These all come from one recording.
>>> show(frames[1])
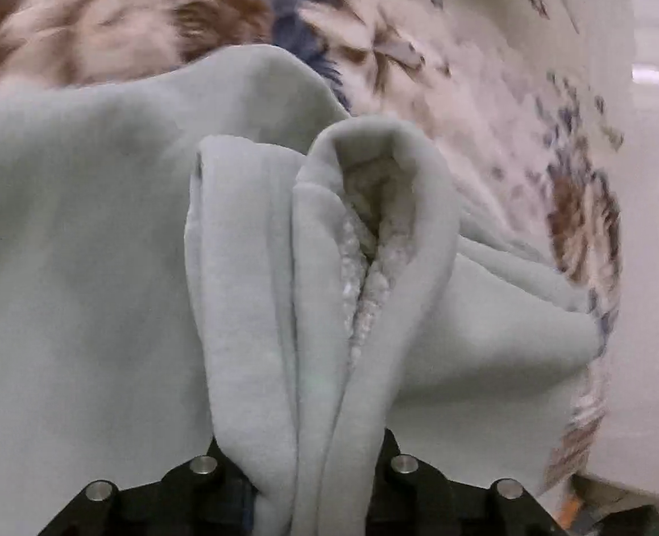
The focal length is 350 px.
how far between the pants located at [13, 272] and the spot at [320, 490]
15.3 centimeters
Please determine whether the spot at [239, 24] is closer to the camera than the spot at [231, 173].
no
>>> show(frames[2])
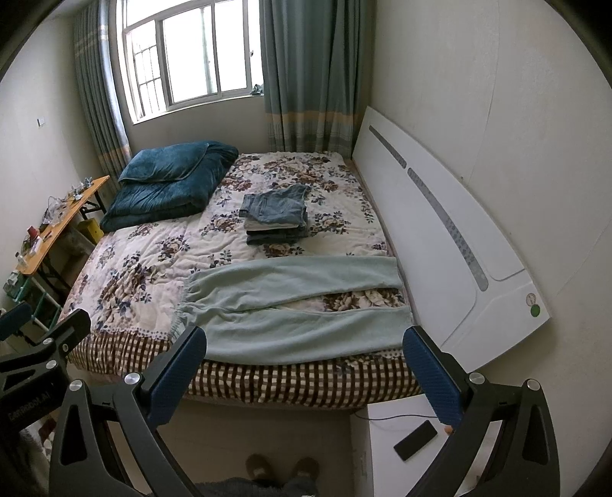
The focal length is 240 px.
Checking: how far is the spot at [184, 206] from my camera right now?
128.1 centimeters
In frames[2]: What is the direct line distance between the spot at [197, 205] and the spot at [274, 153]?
96.8 centimeters
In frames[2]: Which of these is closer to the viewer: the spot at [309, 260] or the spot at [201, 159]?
the spot at [309, 260]
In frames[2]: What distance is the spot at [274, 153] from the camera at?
195.6 centimeters
